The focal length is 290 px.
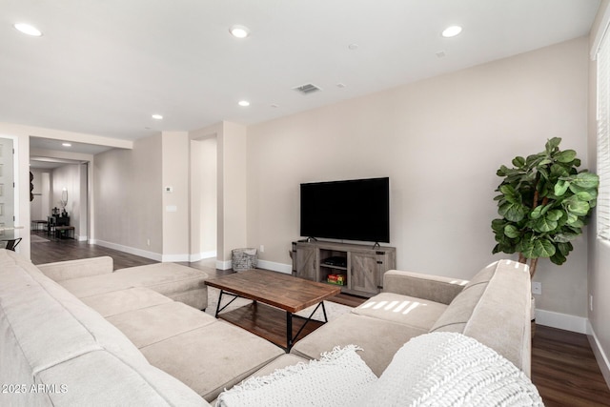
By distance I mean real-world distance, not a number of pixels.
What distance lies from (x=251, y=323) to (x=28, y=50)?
3371 millimetres

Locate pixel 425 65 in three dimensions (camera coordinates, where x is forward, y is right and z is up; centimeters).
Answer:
(309, 130, 149)

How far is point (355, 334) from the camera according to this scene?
63.2 inches

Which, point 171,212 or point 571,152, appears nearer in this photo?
point 571,152

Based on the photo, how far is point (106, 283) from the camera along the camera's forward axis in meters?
2.54

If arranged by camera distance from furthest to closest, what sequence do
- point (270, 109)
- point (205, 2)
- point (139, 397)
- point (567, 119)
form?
1. point (270, 109)
2. point (567, 119)
3. point (205, 2)
4. point (139, 397)

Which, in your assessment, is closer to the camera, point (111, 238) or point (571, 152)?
point (571, 152)

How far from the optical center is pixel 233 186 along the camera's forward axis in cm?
529

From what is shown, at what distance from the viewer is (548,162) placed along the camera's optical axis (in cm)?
228

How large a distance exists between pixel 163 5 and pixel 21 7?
1.05 metres

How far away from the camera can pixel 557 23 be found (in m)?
2.40

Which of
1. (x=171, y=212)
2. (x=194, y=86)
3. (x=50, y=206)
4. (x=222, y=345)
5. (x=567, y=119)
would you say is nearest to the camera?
(x=222, y=345)

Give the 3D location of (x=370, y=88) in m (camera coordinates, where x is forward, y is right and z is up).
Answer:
(3.72, 0.85, 1.50)

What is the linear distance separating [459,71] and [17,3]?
3.98 meters

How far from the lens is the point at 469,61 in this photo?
3.02m

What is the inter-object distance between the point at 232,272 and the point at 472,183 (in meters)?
3.89

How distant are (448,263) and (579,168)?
148 cm

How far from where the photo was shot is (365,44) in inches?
105

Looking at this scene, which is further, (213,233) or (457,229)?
(213,233)

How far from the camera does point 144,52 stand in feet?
9.08

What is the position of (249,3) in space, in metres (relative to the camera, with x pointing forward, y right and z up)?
(2.10, -0.41, 1.47)

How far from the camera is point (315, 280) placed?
3955 mm

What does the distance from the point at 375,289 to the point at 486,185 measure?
66.9 inches
